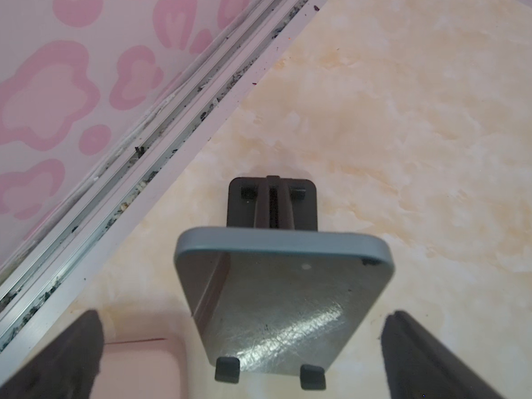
For avoiding the wall rail at [149, 165], which lateral direction is correct for the gripper?
Right
On the image's horizontal axis, does the wall rail at [149, 165] fall left or right of the dark phone at [284, 296]?
Left
in the photo, does the wall rail at [149, 165] have to go down or up to get to the dark phone at [284, 296]?
Down
